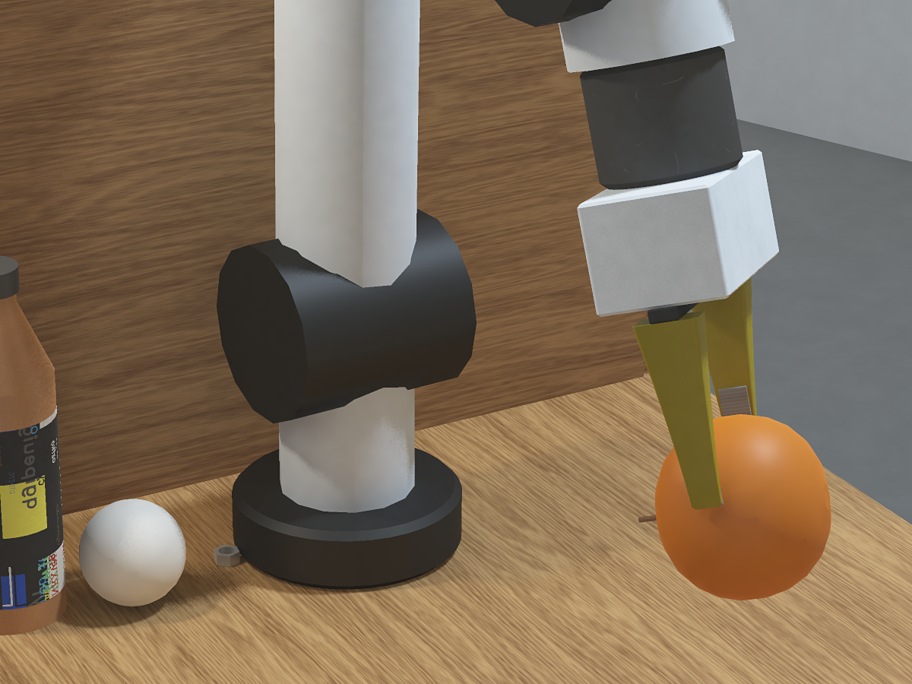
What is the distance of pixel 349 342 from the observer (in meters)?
1.492

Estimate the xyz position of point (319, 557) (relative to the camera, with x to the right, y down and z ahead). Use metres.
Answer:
(-0.073, 0.115, 1.532)

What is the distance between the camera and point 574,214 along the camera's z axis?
5.701ft

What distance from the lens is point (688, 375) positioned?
3.989 ft

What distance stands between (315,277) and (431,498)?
6.07 inches

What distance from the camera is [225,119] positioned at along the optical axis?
1.589 m

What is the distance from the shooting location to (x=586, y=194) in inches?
68.40

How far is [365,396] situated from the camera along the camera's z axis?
1.525 meters

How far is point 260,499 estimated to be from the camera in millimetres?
1563

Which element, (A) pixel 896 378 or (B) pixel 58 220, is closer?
(B) pixel 58 220

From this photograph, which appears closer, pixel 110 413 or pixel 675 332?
pixel 675 332

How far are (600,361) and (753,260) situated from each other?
534mm

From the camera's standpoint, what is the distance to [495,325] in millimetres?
1735

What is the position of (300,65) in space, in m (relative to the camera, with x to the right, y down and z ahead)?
(-0.079, -0.141, 1.456)

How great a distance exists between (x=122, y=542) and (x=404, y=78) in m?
0.282

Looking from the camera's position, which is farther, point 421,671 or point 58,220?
point 58,220

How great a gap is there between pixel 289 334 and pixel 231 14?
0.196 m
